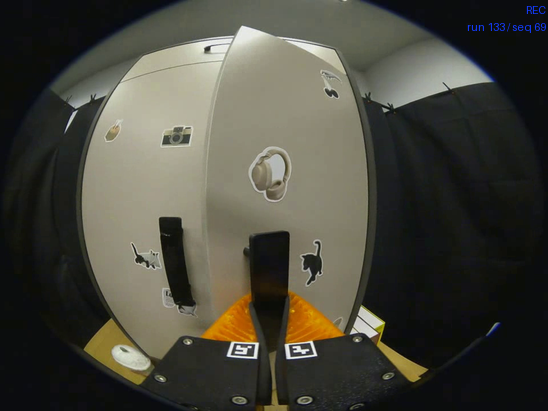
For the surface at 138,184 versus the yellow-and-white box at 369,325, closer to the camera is the surface at 138,184.
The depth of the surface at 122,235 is 9.3cm.
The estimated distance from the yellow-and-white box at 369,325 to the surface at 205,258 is 19.8cm.
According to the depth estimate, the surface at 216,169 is 10.4cm from the camera.
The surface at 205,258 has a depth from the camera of 10.7cm.
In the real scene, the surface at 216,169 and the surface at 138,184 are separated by 5.6cm, point to point.
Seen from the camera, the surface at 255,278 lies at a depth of 10.1cm.
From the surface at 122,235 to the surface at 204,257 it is 6.3cm.
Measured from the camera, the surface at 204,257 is 10.8cm away.
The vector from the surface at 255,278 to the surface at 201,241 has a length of 4.3cm.
